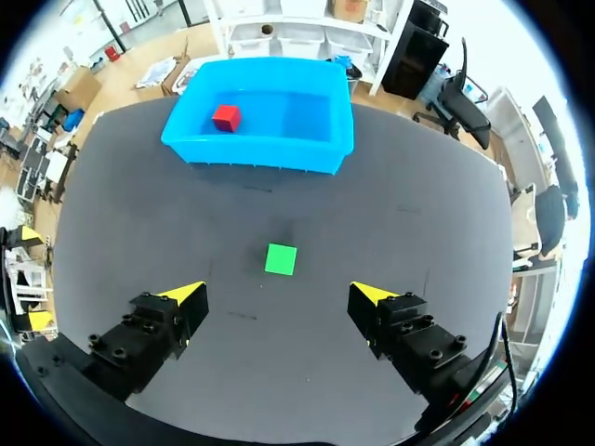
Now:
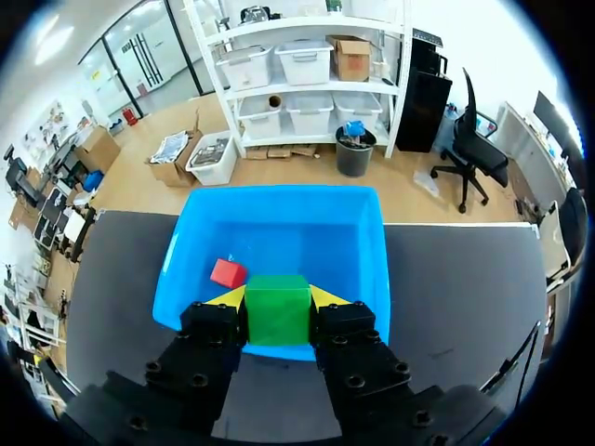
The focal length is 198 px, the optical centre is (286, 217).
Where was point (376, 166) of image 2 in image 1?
[360, 100]
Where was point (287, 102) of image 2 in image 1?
[279, 32]
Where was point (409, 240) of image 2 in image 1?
[372, 116]
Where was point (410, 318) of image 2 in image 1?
[373, 168]
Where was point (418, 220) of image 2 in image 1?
hidden
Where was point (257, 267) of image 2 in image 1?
[248, 117]
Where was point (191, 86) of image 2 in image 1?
[179, 19]
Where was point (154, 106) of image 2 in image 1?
[138, 40]
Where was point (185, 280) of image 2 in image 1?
[188, 128]
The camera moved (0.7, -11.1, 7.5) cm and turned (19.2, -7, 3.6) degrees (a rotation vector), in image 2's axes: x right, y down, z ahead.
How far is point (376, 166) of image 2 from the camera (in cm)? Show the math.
In image 1: (360, 100)
Lens distortion: too large to triangulate
Depth by eye ≈ 123.9 cm
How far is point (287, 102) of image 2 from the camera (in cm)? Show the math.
In image 1: (279, 32)
Lens distortion: too large to triangulate
Depth by eye ≈ 114.1 cm
